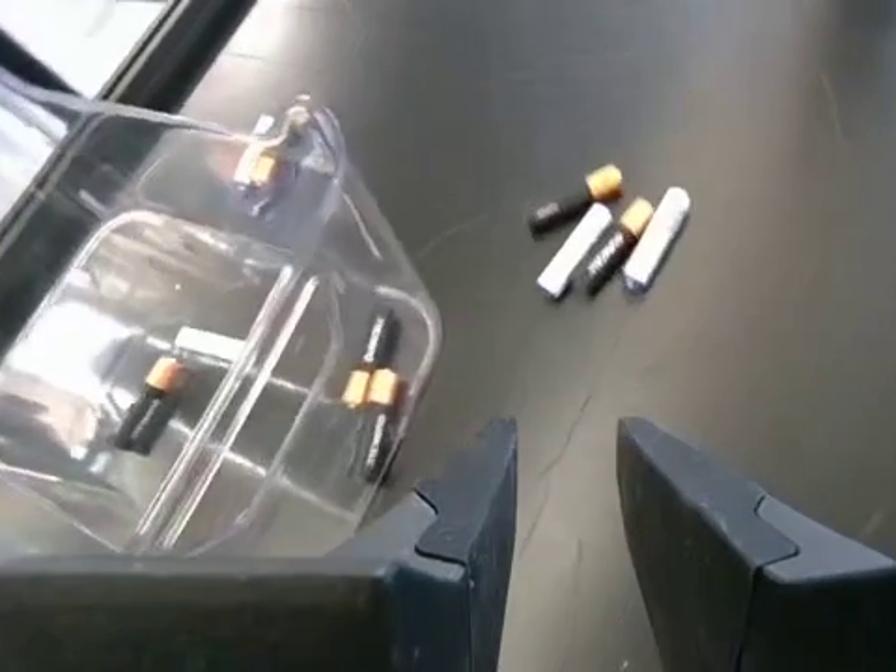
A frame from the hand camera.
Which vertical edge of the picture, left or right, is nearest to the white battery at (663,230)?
Right.
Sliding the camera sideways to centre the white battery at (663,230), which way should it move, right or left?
Right.
